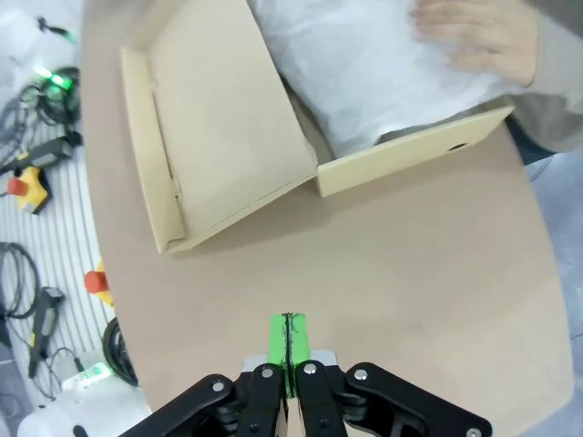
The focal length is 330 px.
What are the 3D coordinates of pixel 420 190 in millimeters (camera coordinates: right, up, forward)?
(157, 44, 378)

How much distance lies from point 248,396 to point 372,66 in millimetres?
297

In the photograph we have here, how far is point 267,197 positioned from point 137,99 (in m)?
0.292

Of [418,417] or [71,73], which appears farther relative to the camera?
[71,73]

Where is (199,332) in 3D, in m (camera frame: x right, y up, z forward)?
(-0.115, -0.134, 0.397)

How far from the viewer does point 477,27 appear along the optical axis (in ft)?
0.704

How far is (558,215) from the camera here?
1153 millimetres

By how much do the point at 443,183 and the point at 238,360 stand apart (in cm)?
33.5

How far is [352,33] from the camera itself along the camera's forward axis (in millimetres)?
288

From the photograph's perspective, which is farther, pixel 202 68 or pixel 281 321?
pixel 202 68

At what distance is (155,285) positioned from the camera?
412 mm

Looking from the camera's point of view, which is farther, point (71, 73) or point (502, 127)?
point (71, 73)

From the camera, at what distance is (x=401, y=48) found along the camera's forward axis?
27.3 cm

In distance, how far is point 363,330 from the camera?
37.0 cm

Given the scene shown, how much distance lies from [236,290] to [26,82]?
2.407ft

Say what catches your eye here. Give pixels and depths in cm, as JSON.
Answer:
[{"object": "box", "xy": [219, 118], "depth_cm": 34.2}]

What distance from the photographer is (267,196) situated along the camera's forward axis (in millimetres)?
273

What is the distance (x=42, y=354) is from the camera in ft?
1.860
